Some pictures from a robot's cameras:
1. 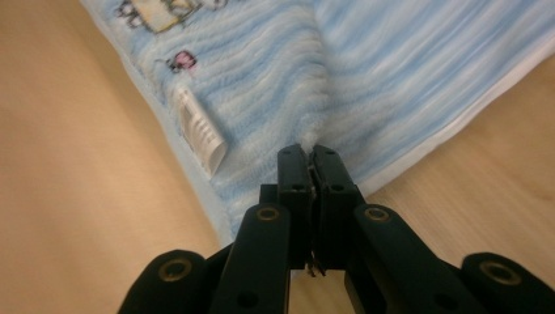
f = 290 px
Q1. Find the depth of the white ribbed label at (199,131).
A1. Approx. 13.7 cm

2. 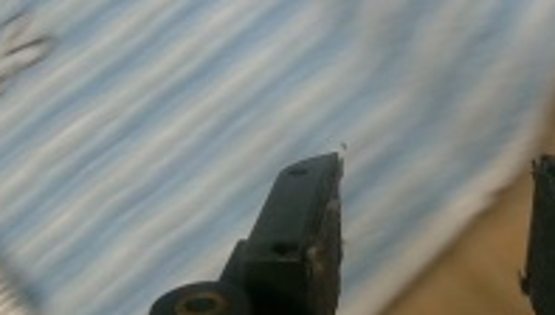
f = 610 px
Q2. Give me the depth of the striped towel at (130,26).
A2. Approx. 19.4 cm

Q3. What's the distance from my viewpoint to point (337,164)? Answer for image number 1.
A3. Approx. 9.6 cm

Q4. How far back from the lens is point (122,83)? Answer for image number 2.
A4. Approx. 18.9 cm

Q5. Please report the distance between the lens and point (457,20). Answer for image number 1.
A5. Approx. 16.8 cm

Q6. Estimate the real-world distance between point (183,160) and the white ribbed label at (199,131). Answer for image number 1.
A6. Approx. 2.8 cm

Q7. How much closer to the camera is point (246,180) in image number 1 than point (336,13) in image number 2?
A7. 4.1 cm

